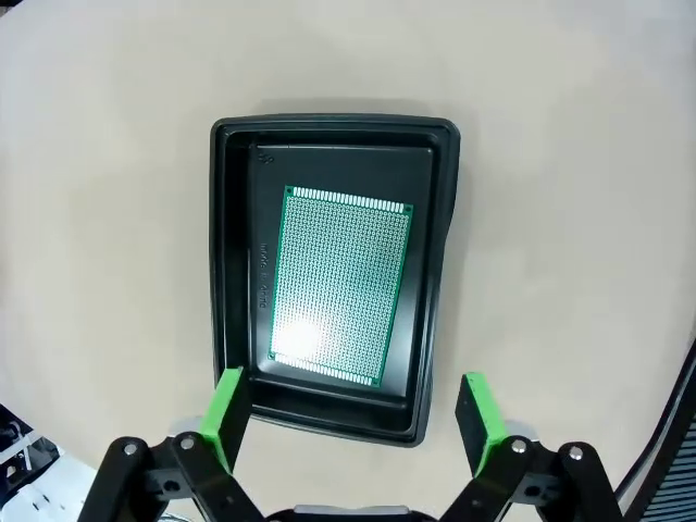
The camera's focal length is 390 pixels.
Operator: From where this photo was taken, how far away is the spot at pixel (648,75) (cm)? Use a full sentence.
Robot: Measured from the camera, the spot at pixel (648,75) is 16.5 centimetres away.
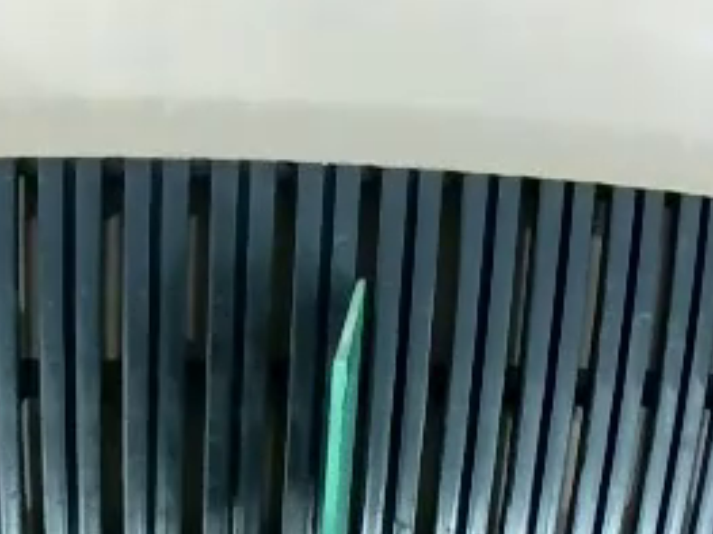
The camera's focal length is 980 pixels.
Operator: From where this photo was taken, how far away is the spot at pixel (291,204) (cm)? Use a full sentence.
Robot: Measured from the camera, the spot at pixel (291,204) is 18.3 centimetres away.
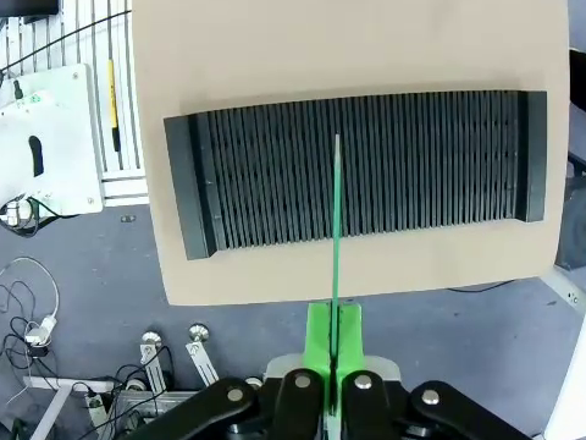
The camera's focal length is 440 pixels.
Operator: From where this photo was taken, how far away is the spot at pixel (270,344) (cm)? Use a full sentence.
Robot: Measured from the camera, the spot at pixel (270,344) is 166.2 centimetres away.
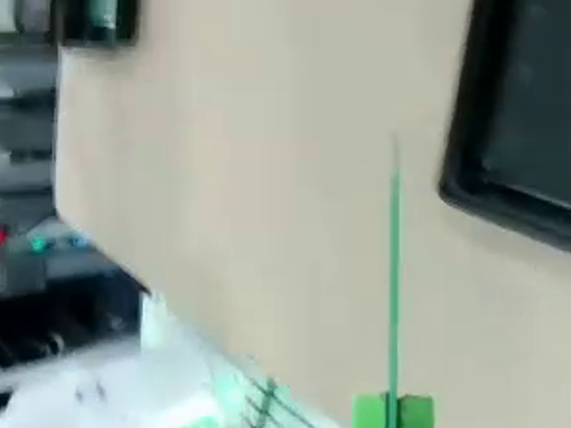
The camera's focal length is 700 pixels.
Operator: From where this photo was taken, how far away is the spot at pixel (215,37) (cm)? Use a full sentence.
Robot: Measured from the camera, the spot at pixel (215,37) is 56.1 centimetres away.
